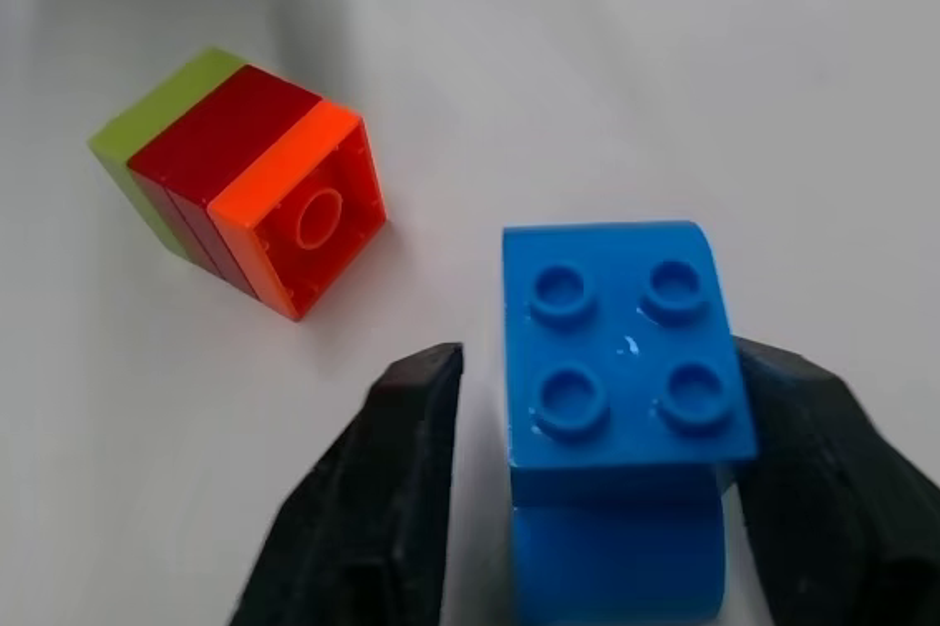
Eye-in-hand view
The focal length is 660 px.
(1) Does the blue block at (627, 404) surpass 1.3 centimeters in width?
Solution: Yes
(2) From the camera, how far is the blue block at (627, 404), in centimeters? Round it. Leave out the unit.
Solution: 8
